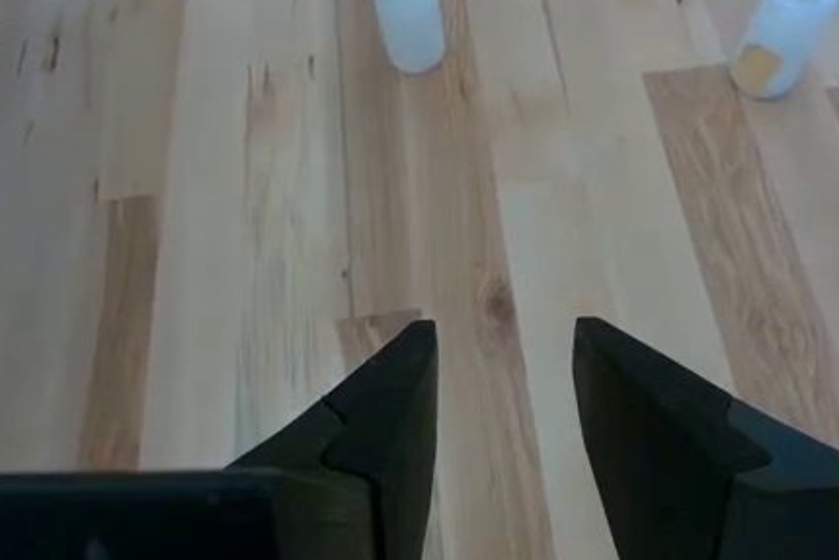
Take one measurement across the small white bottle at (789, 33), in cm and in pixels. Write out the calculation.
True size ≈ 3.1 cm
Edges: (756, 14), (815, 48)
Apparent size = sqrt((815 - 756)^2 + (48 - 14)^2) = 68 px
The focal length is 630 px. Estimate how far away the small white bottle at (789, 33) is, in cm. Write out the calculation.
Distance = focal length * true size / apparent size = 630 * 3.1 / 68 = 28.7 cm
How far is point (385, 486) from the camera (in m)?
0.06
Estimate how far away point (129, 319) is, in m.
0.31
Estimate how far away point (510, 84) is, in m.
0.35
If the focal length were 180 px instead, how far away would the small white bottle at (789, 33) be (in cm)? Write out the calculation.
Distance = focal length * true size / apparent size = 180 * 3.1 / 68 = 8.2 cm
